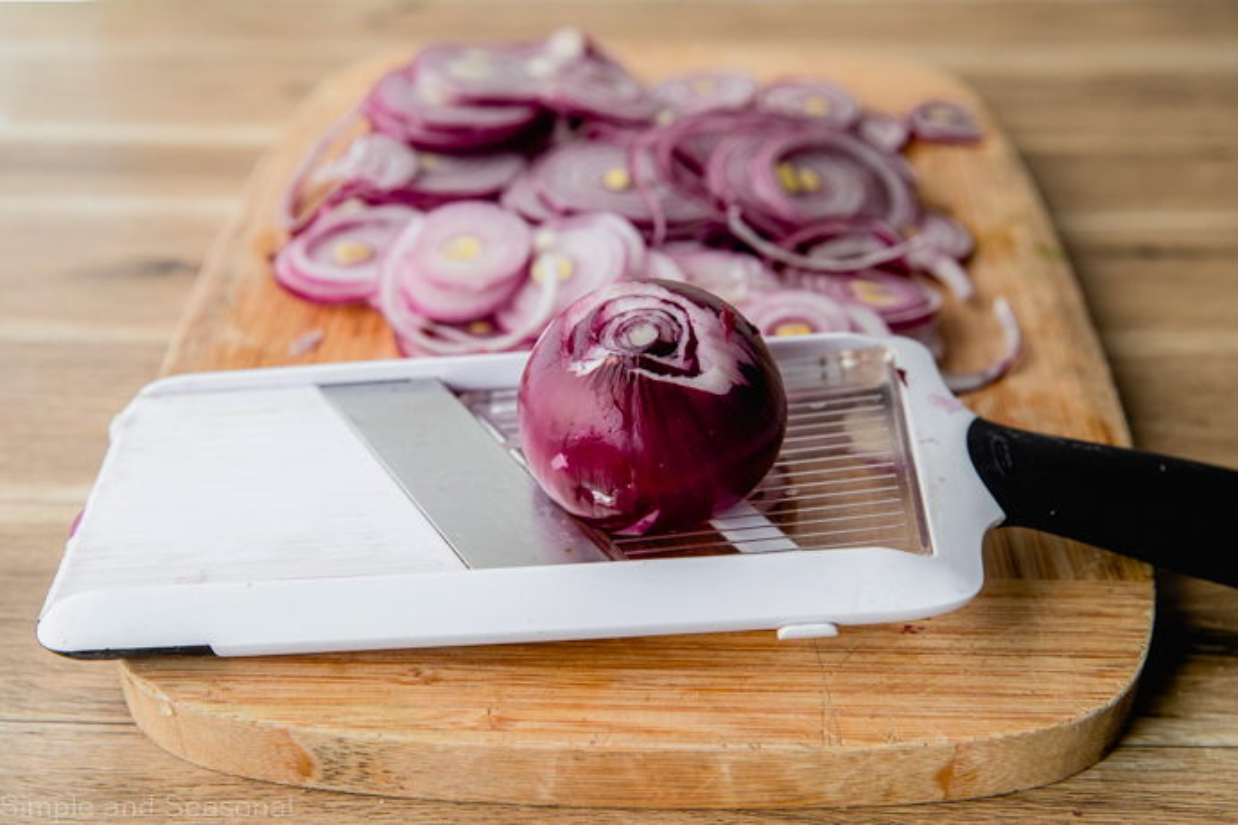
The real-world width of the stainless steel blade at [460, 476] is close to 0.025 m.
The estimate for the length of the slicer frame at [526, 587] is 0.224 m.
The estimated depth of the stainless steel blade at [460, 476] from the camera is 0.396 m.
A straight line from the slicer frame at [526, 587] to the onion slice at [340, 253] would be 0.182 m long.
